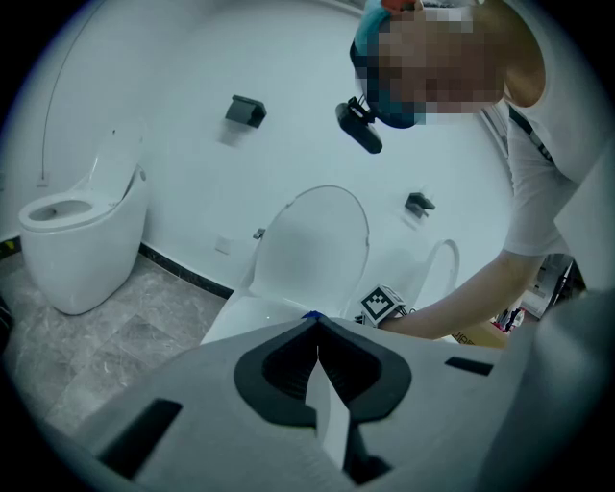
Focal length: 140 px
- What's the camera depth reading for the dark skirting strip at (x=183, y=271), in cm? Round it.
= 73
- depth of pixel (x=436, y=168)
Report lengths in cm. Round it.
= 76
- Compared with pixel (x=225, y=331), is pixel (x=218, y=304) closer to the camera? Answer yes or no.
= no
- Looking at this photo, would you say pixel (x=190, y=311) is nearer to the camera than pixel (x=184, y=278)? Answer yes or no.
= yes
- Range to pixel (x=204, y=307), in cm? Round it.
= 67
- What's the distance to pixel (x=357, y=297) from the camera position, in cm? Round it.
= 92
